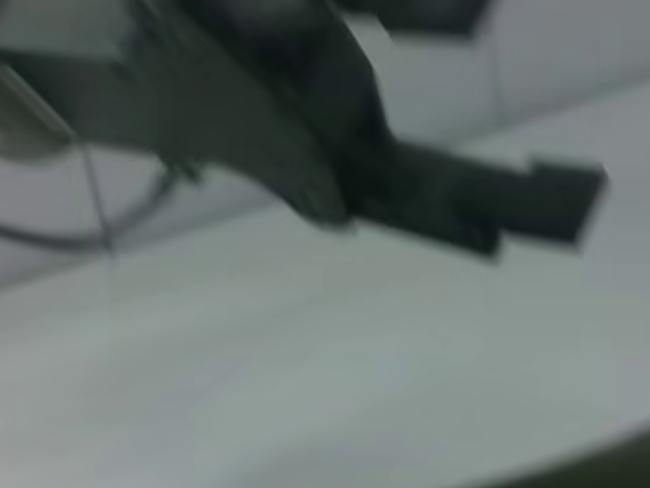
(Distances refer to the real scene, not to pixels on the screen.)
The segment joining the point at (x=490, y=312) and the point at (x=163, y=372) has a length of 6.7 inches.
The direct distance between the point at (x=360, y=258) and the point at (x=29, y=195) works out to 10.4 inches.
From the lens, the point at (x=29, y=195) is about 34.5 inches away.
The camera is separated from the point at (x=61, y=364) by 26.5 inches.
